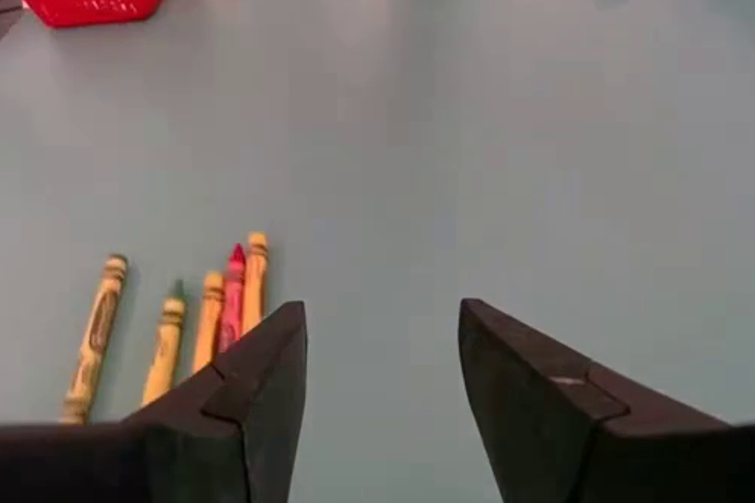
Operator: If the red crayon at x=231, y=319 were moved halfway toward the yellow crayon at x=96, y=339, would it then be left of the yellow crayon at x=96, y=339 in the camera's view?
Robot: no
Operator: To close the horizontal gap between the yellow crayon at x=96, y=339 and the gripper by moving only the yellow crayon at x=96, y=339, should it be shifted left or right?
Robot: right
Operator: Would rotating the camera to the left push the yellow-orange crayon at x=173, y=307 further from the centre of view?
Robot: no
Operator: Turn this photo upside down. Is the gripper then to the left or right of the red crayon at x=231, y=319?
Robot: left
